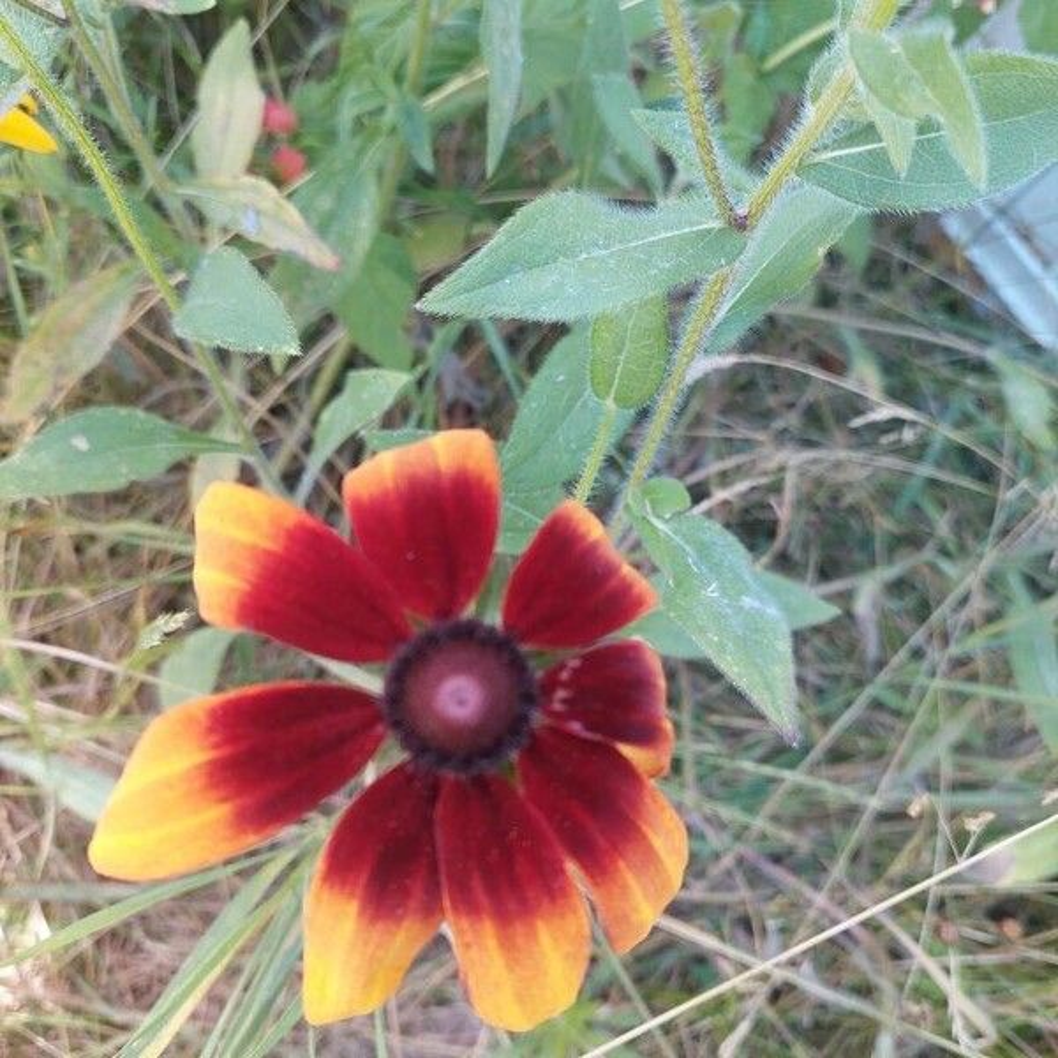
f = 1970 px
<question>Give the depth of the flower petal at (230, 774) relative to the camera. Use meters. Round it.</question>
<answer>0.23 meters</answer>
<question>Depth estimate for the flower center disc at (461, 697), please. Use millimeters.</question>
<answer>248 millimeters</answer>
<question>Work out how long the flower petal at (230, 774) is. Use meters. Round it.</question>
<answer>0.04 meters</answer>
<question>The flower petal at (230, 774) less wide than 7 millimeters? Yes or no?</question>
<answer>No</answer>
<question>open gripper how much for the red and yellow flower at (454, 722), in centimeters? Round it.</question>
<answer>7 centimeters</answer>
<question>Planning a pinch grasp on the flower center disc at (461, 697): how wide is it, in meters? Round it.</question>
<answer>0.02 meters</answer>
